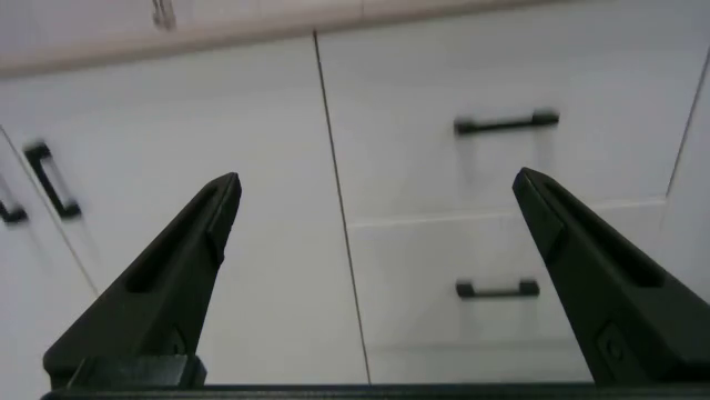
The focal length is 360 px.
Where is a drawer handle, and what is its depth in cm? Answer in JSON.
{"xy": [546, 117], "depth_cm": 36.8}
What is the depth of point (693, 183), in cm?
40.3
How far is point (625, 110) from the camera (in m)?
0.37
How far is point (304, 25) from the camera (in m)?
0.34
